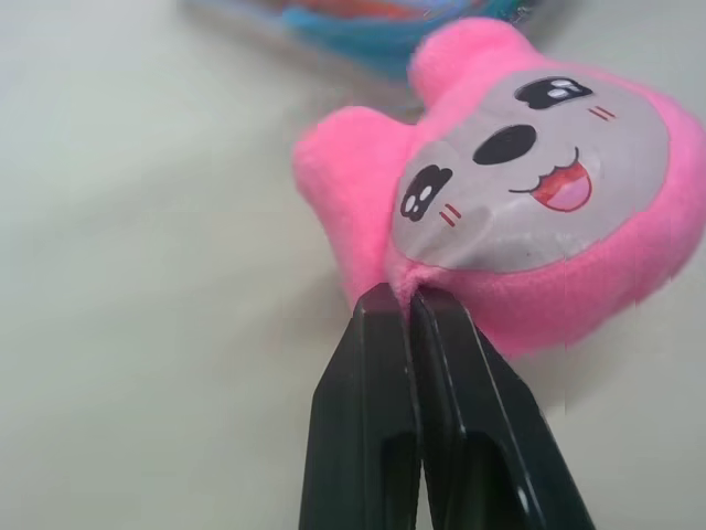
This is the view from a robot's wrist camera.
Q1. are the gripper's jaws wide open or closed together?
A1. they're closed together, or very nearly so.

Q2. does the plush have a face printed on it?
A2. yes, it has a cartoon face on a pale patch.

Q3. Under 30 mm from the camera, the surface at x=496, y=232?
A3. no

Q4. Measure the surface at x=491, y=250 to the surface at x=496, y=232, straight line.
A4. 3 mm

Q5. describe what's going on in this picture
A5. a dark gripper reaches in from the bottom, with its tips at the edge of a bright pink plush toy that has a cartoon face. they're over a plain, pale surface. a blurry item with blue edging and some orange-red in it sits at the top.

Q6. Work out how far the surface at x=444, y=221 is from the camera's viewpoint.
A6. 90 mm

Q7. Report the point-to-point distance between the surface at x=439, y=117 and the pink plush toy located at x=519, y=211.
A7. 48 mm

